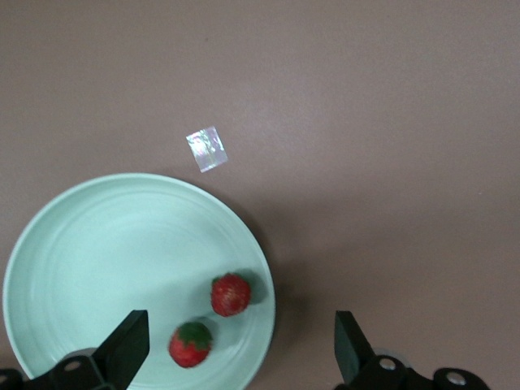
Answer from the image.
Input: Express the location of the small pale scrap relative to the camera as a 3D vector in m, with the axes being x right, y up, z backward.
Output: (-0.045, 0.044, -0.246)
